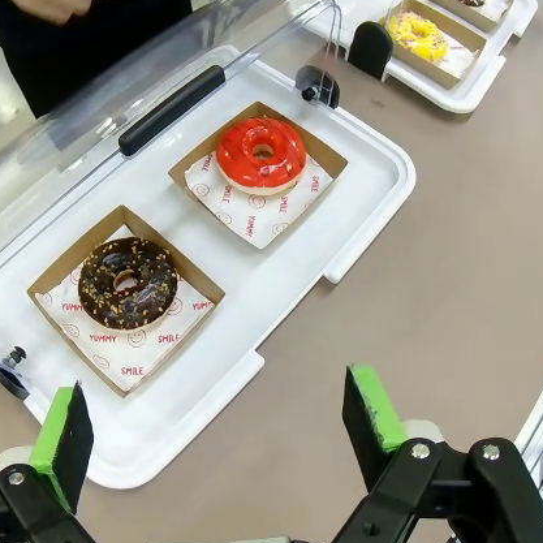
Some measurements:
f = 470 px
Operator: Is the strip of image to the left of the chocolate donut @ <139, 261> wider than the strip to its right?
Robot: no
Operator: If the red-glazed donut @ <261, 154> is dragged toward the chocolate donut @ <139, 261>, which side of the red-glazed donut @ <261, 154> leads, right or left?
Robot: left
